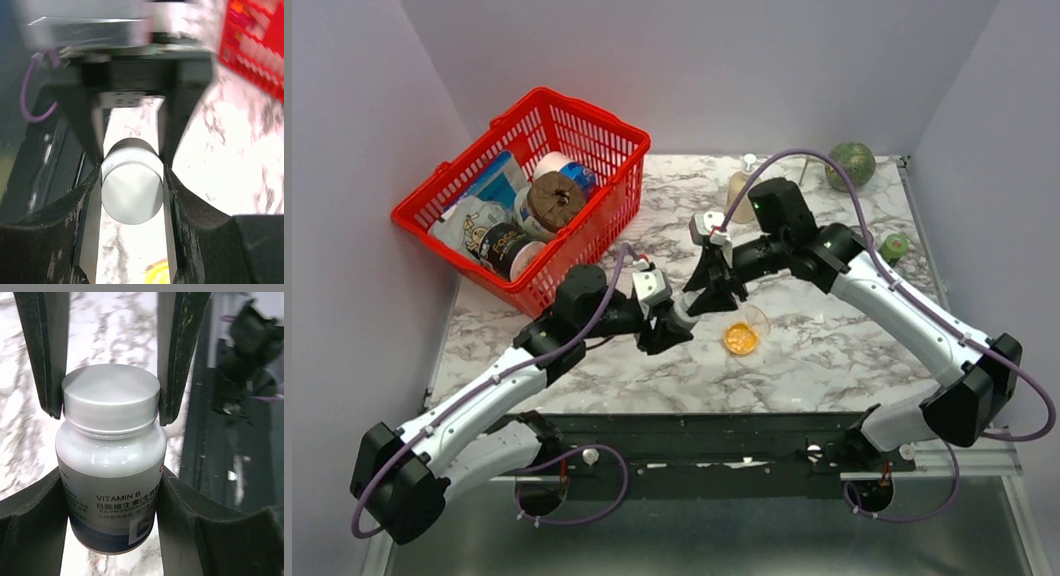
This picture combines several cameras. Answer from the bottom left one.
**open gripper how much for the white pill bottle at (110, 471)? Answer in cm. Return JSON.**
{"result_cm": 4.4}

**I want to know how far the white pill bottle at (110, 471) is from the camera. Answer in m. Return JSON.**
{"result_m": 0.085}

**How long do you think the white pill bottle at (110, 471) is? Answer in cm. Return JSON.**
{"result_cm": 9.4}

